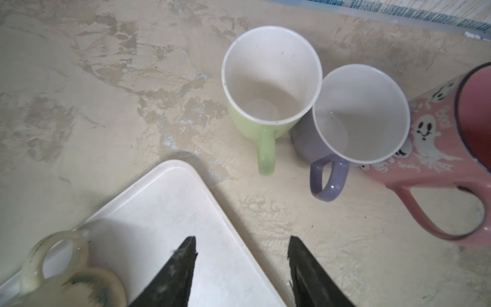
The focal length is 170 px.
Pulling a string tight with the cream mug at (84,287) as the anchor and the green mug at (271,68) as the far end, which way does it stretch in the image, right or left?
right
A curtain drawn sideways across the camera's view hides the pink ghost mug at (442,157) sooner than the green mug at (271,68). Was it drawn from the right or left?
right
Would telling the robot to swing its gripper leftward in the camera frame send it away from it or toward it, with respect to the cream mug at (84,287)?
toward it
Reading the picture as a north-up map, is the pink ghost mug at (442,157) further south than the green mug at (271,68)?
yes
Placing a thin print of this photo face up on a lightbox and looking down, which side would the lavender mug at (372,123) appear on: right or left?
right
